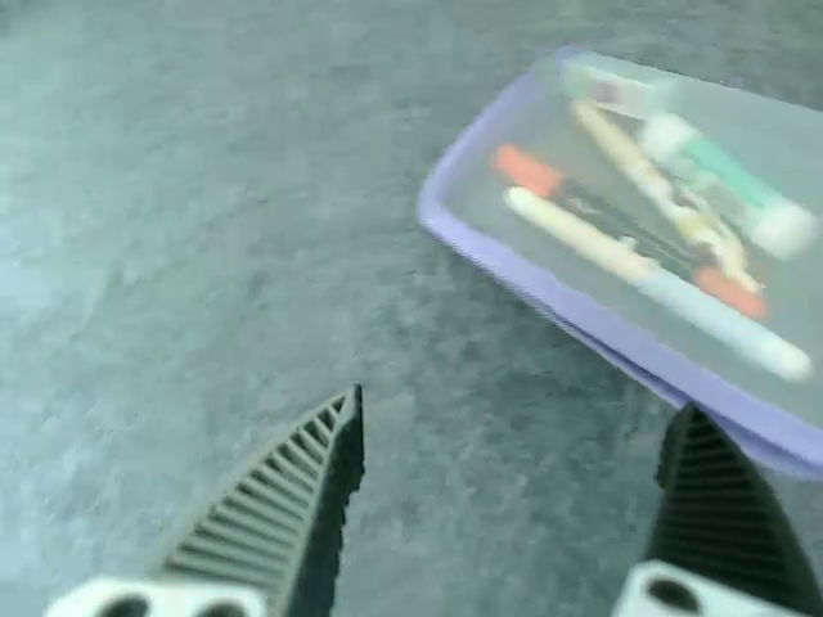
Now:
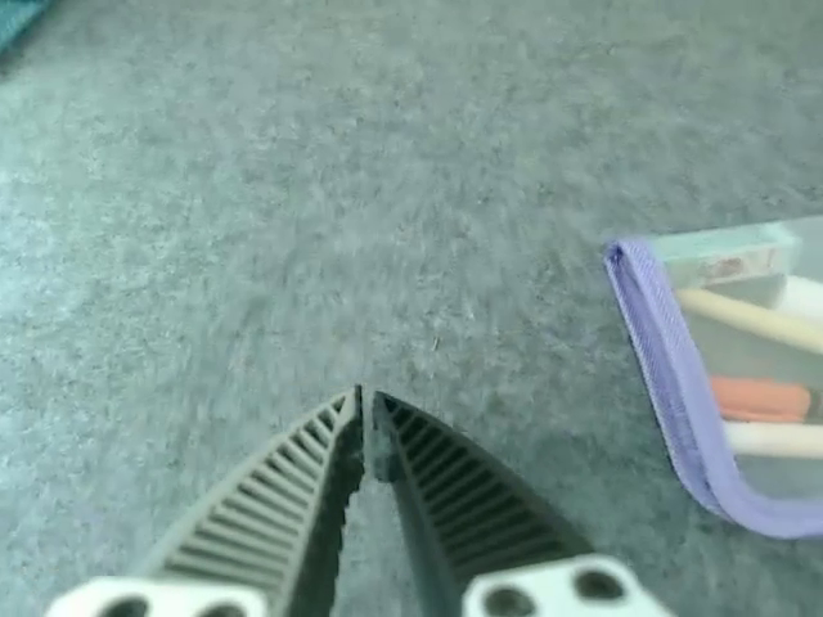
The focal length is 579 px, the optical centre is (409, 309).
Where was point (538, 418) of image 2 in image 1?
[505, 361]
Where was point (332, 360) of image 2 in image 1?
[329, 326]
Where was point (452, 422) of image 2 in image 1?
[432, 372]
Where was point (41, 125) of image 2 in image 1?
[22, 109]
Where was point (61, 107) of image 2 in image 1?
[35, 86]
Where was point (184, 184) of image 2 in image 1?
[170, 162]
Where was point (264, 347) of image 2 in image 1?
[269, 319]
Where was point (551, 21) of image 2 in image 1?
out of view
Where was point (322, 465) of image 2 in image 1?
on the gripper
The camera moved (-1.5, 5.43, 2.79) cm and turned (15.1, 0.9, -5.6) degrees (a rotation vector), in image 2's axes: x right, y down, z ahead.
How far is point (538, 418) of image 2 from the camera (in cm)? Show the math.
Same point in image 1: (505, 361)
Lens distortion: small
Corrected for the turn = (505, 361) rotated by (-15.1, -0.9, 5.6) degrees = (488, 531)
Shift in y = 531 - 418 = 113 px
Pixels from centre = 531 - 309 = 222 px
Depth = (focal length * move down - pixels from centre * move ahead) / shift = (579 * 5.43 - 222 * 2.79) / 113 = (3143.97 - 619.38) / 113 = 2524.59 / 113 = 22.3 cm
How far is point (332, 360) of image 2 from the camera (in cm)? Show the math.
Same point in image 1: (329, 326)
Lens distortion: small
Corrected for the turn = (329, 326) rotated by (-15.1, -0.9, 5.6) degrees = (307, 475)
Shift in y = 475 - 360 = 115 px
Pixels from centre = 475 - 309 = 166 px
Depth = (focal length * move down - pixels from centre * move ahead) / shift = (579 * 5.43 - 166 * 2.79) / 115 = (3143.97 - 463.14) / 115 = 2680.83 / 115 = 23.3 cm
